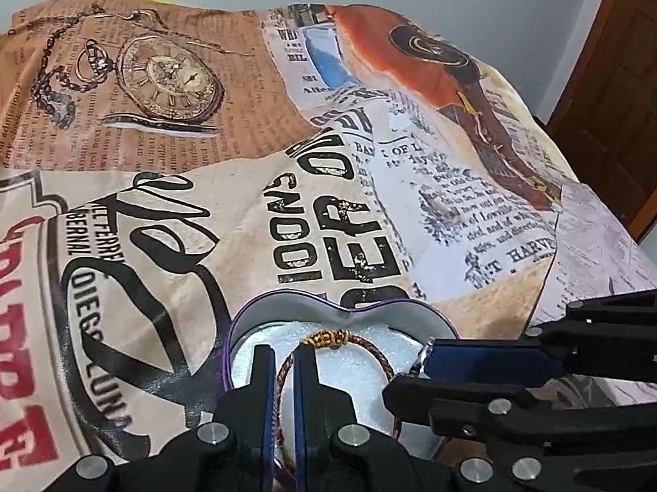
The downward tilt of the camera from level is 47°.
